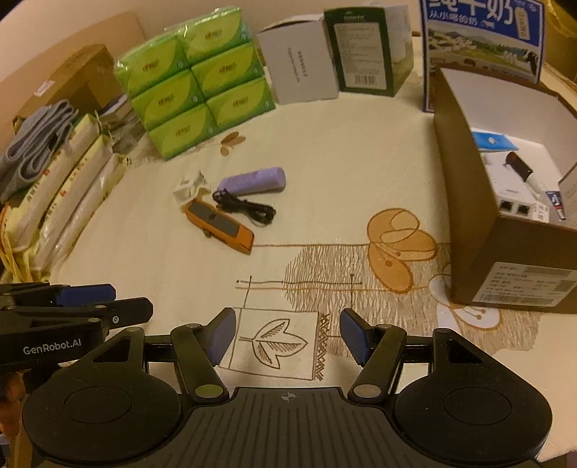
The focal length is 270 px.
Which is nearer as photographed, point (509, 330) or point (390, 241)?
point (509, 330)

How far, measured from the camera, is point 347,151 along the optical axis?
38.1 centimetres

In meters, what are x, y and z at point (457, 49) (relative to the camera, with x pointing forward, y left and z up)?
(0.279, -0.278, 0.326)

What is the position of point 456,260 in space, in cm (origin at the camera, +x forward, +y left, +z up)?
(21.9, -16.0, -1.1)

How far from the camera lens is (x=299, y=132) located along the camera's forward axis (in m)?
0.445

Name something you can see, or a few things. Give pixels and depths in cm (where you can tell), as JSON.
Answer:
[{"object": "marker", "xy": [519, 166]}, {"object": "brown box", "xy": [468, 201], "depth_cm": 19.2}, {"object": "blue packet", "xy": [494, 140], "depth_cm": 31.5}, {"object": "white network adapter", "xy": [509, 196], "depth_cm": 18.8}]

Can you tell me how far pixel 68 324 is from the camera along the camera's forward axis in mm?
97

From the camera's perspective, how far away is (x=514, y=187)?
197mm

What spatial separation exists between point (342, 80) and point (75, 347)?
0.619 meters

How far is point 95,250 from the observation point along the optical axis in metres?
0.403

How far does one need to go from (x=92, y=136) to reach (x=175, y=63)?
0.272 m

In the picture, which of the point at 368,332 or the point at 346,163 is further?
the point at 346,163

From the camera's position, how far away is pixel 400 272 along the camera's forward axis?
24.7cm

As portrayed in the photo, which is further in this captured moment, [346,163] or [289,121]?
[289,121]

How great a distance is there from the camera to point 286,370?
0.716 ft

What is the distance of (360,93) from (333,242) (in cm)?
40.7

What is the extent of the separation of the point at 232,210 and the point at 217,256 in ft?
0.246

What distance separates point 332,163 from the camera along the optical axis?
0.371 meters
